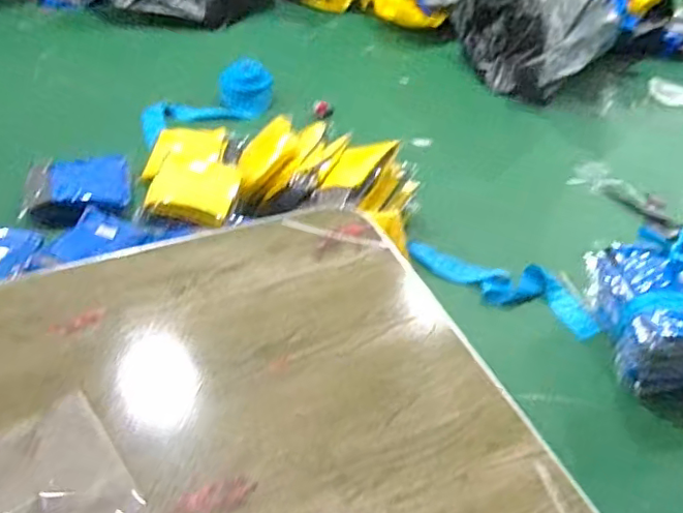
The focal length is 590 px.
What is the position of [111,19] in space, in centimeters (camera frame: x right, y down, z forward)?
(-98.1, -100.9, 251.1)

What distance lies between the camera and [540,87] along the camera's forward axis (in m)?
2.13

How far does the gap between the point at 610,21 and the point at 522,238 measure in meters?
0.77

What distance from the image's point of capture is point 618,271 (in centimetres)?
132.1

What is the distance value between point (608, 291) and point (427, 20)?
5.065 feet

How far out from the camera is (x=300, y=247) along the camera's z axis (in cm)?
82.6

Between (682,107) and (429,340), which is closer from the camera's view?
(429,340)

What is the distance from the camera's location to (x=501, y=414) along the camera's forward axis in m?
0.64

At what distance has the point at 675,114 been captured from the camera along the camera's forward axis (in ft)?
7.27

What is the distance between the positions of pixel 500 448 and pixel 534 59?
181.5 cm

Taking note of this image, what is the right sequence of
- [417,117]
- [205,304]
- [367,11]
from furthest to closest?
[367,11] > [417,117] > [205,304]

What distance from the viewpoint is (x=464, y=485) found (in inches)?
22.95

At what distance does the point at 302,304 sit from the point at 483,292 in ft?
2.60

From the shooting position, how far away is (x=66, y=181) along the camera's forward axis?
149.3 centimetres

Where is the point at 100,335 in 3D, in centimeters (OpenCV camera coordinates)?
(-28.4, 9.3, 69.5)

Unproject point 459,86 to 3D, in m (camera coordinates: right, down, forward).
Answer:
(0.452, -0.653, 2.288)

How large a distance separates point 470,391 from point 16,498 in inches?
18.16

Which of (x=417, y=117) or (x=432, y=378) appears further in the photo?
(x=417, y=117)

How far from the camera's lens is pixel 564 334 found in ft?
4.63

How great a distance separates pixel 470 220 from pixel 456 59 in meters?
0.87

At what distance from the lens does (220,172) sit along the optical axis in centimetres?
144.3

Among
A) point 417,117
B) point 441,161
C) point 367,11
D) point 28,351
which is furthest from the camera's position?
point 367,11

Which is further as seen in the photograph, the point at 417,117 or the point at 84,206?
the point at 417,117
